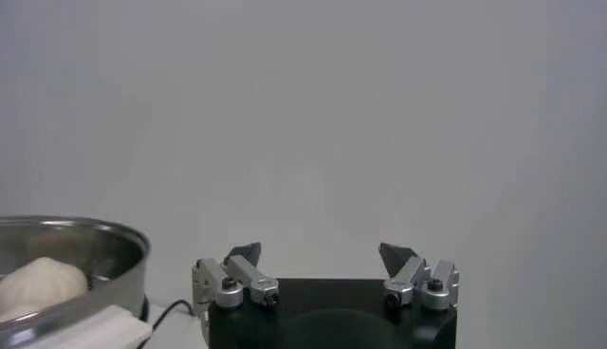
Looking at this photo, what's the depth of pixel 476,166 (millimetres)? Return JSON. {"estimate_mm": 445}
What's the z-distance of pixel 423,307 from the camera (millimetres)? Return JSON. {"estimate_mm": 148}
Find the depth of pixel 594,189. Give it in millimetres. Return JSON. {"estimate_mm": 405}
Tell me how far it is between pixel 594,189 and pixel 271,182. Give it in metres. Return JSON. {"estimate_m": 0.456}
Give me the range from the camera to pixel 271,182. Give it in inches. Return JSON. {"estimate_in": 21.4}
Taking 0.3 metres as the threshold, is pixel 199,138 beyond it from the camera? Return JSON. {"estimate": true}
